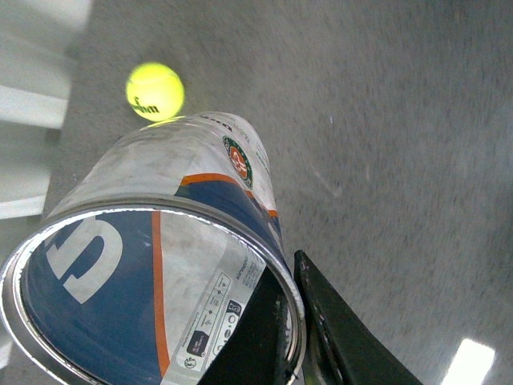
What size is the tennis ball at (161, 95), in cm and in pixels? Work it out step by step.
Physical span: about 7.0 cm
Edge pixels: (128, 78), (181, 105)
Span in the image = sqrt((181 - 128)^2 + (105 - 78)^2) = 59 px
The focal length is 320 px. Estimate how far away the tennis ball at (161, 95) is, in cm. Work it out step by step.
Distance = focal length * physical span / span in the image = 320 * 7.0 / 59 = 38.0 cm
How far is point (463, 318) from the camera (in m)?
0.34
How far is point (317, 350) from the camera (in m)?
0.07
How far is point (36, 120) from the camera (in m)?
0.46
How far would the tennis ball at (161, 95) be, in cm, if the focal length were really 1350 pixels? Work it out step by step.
Distance = focal length * physical span / span in the image = 1350 * 7.0 / 59 = 160.2 cm
